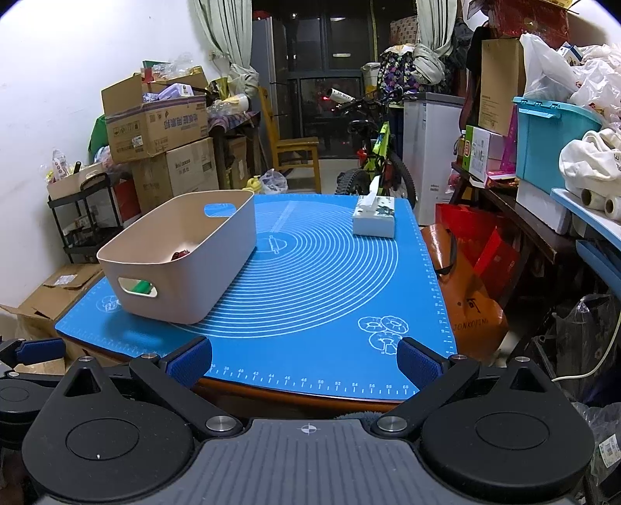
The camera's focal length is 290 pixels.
[INFO] farther from viewpoint the surface at (225, 187) vs the surface at (183, 173): The surface at (225, 187).
[INFO] range to the surface at (85, 118): 3.7 ft.
[INFO] measured depth of the surface at (541, 193): 2.1 ft.
[INFO] which nearer the surface at (213, 91) or the surface at (283, 115): The surface at (213, 91).
[INFO] the surface at (179, 291) depth (from camera): 1.2 ft.
